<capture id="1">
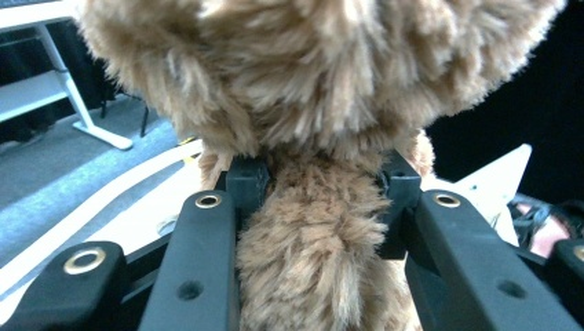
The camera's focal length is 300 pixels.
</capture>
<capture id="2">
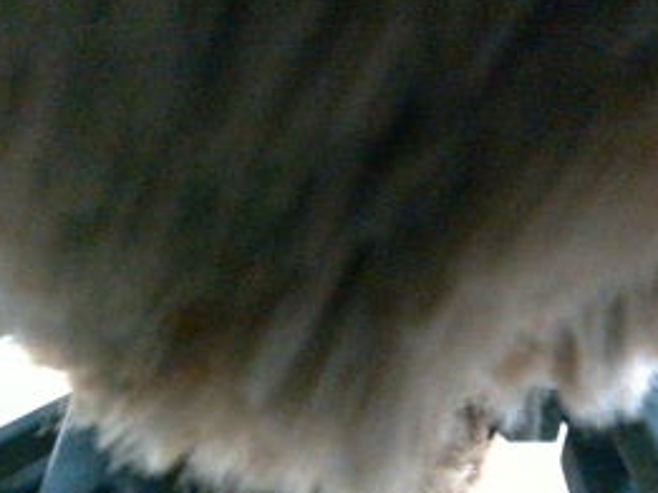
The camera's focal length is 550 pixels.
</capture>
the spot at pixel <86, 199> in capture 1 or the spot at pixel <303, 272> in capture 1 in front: the spot at pixel <303, 272> in capture 1
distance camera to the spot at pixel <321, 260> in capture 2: 0.2 feet
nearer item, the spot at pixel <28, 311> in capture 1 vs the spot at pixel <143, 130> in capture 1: the spot at pixel <28, 311> in capture 1
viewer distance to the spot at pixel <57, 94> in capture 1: 5.5 feet
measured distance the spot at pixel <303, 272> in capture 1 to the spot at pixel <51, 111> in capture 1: 7.6 feet
